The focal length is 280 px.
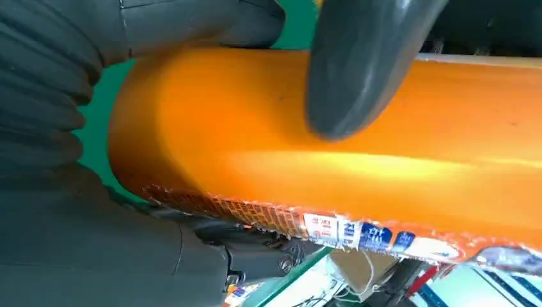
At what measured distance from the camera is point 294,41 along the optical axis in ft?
0.944

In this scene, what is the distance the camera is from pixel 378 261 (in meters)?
0.718

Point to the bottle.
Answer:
[383,166]
